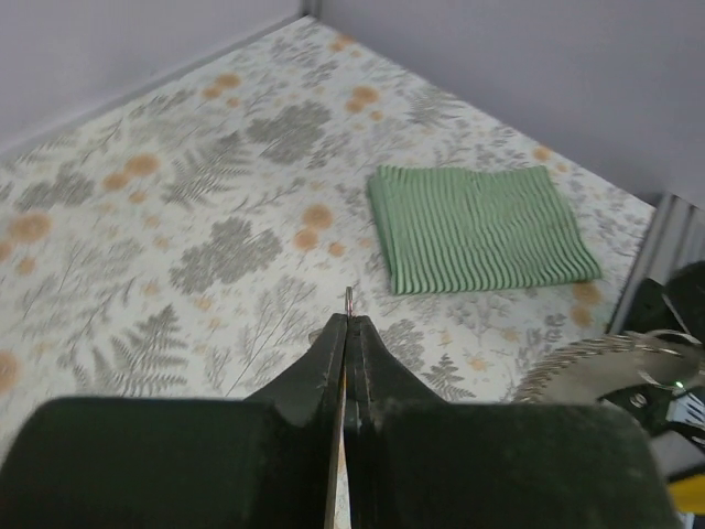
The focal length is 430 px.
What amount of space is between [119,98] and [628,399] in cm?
76.7

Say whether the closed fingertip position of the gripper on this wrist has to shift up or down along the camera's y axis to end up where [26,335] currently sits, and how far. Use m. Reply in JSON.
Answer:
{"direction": "down", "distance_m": 0.045}

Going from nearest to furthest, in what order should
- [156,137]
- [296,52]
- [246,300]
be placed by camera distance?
[246,300], [156,137], [296,52]

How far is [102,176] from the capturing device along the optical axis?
0.53 metres

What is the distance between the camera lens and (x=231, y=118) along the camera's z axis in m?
0.63

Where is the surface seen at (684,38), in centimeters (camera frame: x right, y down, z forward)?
(43.5, -30.6, 56.0)

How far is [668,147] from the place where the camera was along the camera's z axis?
649 mm

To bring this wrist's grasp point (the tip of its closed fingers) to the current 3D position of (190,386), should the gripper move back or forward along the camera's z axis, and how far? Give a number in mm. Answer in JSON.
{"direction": "forward", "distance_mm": 258}

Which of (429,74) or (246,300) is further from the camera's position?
(429,74)

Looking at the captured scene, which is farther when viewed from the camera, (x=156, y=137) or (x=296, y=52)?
(x=296, y=52)

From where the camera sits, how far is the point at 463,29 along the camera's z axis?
2.343 feet

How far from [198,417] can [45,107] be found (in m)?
0.69

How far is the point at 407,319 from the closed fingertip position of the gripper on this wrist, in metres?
0.34

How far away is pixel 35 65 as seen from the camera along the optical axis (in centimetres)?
51.7

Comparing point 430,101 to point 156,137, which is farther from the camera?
point 430,101

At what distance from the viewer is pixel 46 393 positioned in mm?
384

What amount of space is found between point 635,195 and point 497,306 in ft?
1.34

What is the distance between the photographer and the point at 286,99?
0.67 metres

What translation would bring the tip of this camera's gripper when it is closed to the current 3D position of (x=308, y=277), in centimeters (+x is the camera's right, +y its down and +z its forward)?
(-4.9, -1.0, 34.6)

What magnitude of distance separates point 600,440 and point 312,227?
20.18 inches

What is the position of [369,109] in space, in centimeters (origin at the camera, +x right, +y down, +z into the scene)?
(2.3, -25.7, 68.6)

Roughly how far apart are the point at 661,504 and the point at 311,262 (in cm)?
48.3

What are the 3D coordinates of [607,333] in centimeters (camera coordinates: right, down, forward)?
(30.9, 7.7, 51.9)

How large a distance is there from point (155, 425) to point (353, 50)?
85.2cm

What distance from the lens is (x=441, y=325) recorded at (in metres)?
0.49

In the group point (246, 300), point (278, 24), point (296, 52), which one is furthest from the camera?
point (278, 24)

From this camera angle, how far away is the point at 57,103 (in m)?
0.56
